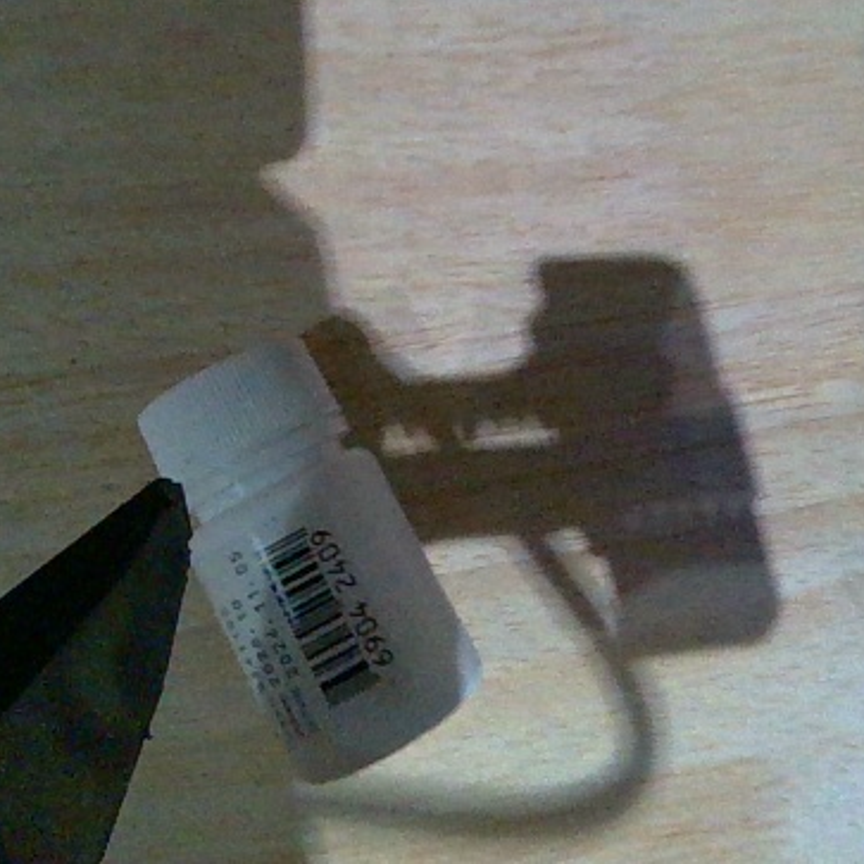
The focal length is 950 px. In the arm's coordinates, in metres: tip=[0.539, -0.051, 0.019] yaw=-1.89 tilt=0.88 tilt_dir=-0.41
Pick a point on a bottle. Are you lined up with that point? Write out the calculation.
Bottle: pixel (312, 591)
Spot straight below the gripper: (493, 561)
Gap right in the picture ≈ -0.027 m
Gap up in the picture ≈ -0.008 m
Picture right, in the arm's axes = (cos(yaw), sin(yaw)) = (cos(-1.89), sin(-1.89)) = (-0.314, -0.949)
Picture up, in the arm's axes = (-sin(yaw), cos(yaw)) = (0.949, -0.314)
Move = gap right × picture right + gap up × picture up = -0.027 × (-0.314, -0.949) + (-0.008) × (0.949, -0.314) = (0.001, 0.028) m
New position = tip + move = (0.539, -0.051) + (0.001, 0.028) = (0.540, -0.023) m
Length of the move = √(0.001² + 0.028²) = 0.028 m
Lined up (within 0.02 m)? 0.028 ≥ 0.02, so no
